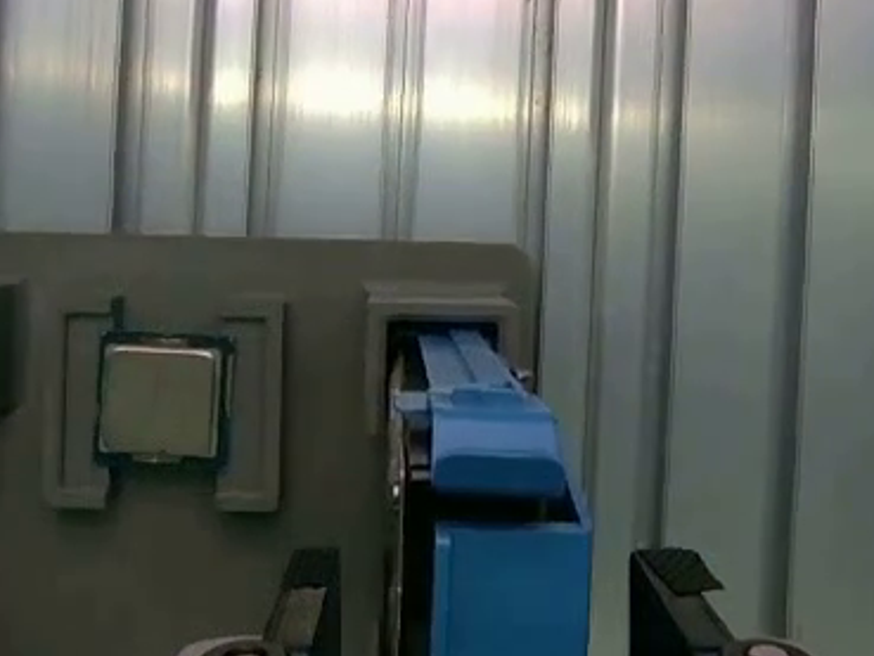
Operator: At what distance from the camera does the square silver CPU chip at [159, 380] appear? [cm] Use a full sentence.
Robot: The range from the camera to the square silver CPU chip at [159, 380] is 25.6 centimeters.
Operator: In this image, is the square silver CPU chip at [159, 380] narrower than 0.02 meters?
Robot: No
